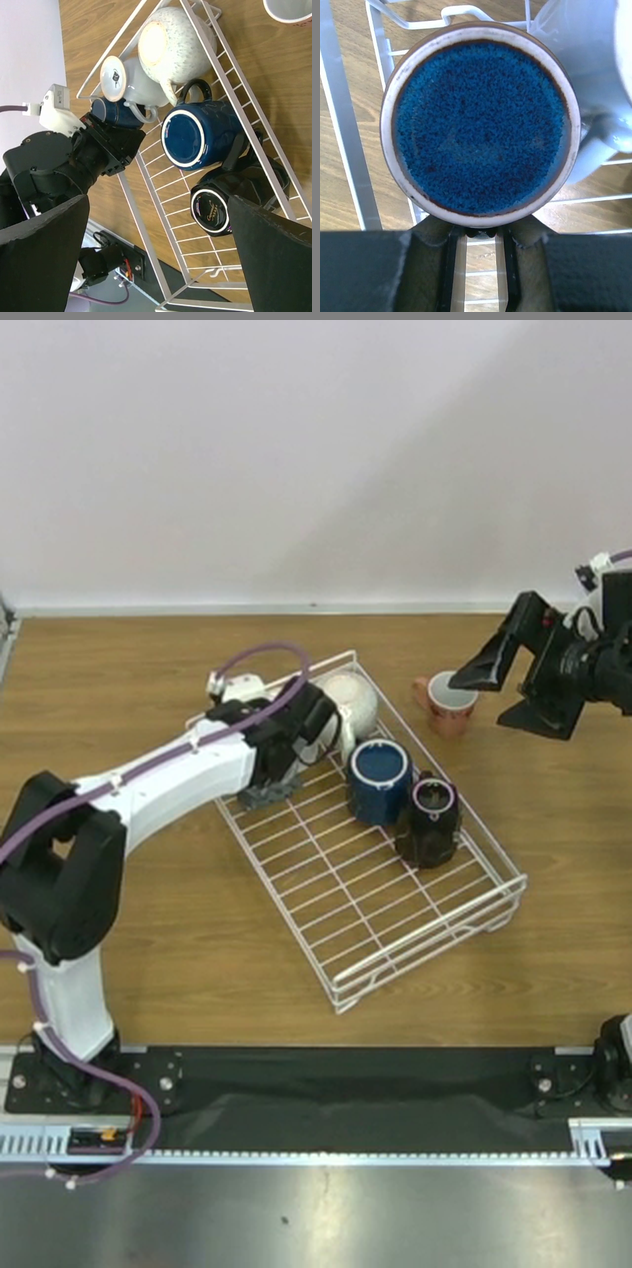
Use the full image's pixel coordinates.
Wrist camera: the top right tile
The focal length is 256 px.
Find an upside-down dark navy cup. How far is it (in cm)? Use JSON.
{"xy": [480, 123], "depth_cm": 7.9}
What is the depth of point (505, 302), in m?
0.074
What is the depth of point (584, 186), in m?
0.208
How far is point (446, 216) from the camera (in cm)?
8.0
